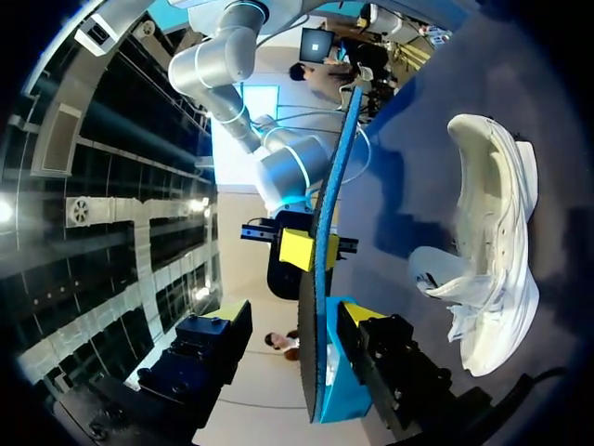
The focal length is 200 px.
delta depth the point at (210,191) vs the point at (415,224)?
approx. 572.8 cm
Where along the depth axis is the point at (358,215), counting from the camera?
approx. 71.1 cm
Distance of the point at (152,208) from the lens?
approx. 380.6 cm
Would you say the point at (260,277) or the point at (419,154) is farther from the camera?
the point at (260,277)
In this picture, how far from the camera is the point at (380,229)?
approx. 52.3 cm
